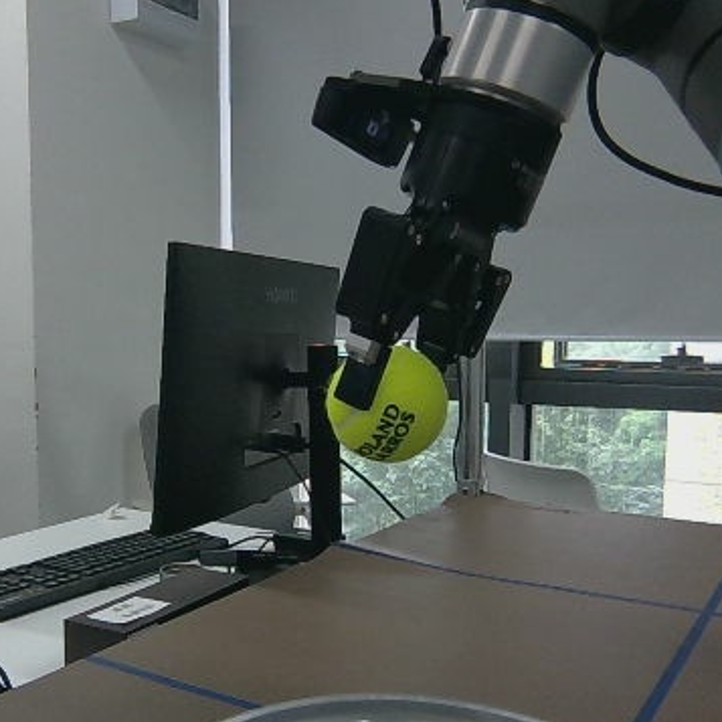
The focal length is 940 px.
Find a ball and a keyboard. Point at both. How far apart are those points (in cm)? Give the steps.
Ball: at (405, 417), depth: about 49.7 cm
Keyboard: at (19, 589), depth: about 121.1 cm
Gap in the image plane: about 46.0 cm
Depth gap = 121.1 - 49.7 = 71.4 cm
Straight-line distance = sqrt(gap in the image plane^2 + depth gap^2) = sqrt(46.0^2 + 71.4^2) = 84.9 cm
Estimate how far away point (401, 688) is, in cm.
69.3
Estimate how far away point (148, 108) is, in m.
2.553
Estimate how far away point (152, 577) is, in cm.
132.9
